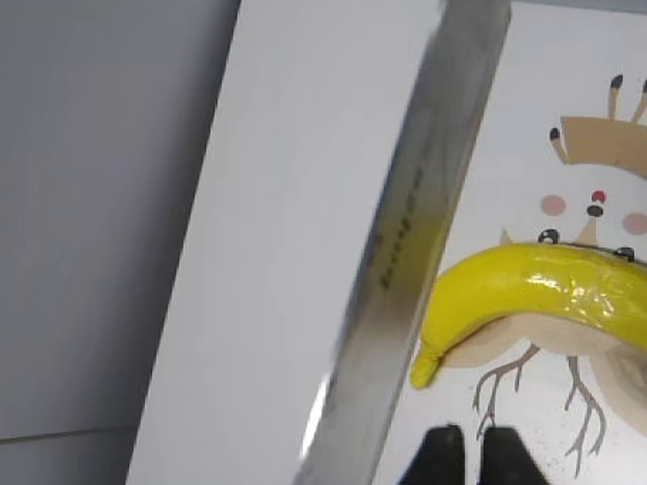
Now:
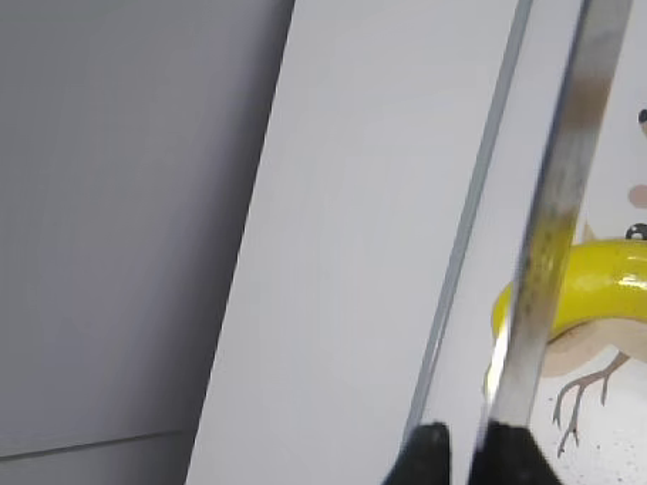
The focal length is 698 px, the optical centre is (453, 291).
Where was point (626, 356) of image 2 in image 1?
[537, 347]
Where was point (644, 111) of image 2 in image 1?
[555, 129]
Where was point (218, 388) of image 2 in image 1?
[160, 382]
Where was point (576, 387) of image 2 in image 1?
[494, 376]
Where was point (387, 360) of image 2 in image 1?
[323, 353]
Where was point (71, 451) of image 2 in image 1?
[15, 442]
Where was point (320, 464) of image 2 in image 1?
[259, 452]
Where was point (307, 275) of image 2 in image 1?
[248, 274]
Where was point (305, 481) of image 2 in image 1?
[244, 468]
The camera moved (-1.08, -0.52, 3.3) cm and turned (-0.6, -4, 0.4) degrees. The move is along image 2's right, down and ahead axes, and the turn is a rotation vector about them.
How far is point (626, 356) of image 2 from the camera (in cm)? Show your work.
Same point in image 1: (537, 347)
Lens distortion: small
Without the rotation = (537, 347) rotated by (0.6, 4, -0.4) degrees = (587, 339)
Parallax in x = 587 − 626 = -39 px
Pixels from centre = 587 − 453 = 134 px
Depth = (focal length × move right − pixels from centre × move ahead) ÷ parallax = (698 × (-1.08) − 134 × 3.3) ÷ (-39) = (-753.84 − 442.2) ÷ (-39) = -1196.04 ÷ (-39) = 30.7 cm
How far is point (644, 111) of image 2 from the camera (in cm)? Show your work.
Same point in image 1: (555, 129)
Lens distortion: small
Without the rotation = (555, 129) rotated by (0.6, 4, -0.4) degrees = (605, 118)
Parallax in x = 605 − 644 = -39 px
Pixels from centre = 605 − 453 = 152 px
Depth = (focal length × move right − pixels from centre × move ahead) ÷ parallax = (698 × (-1.08) − 152 × 3.3) ÷ (-39) = (-753.84 − 501.6) ÷ (-39) = -1255.44 ÷ (-39) = 32.2 cm
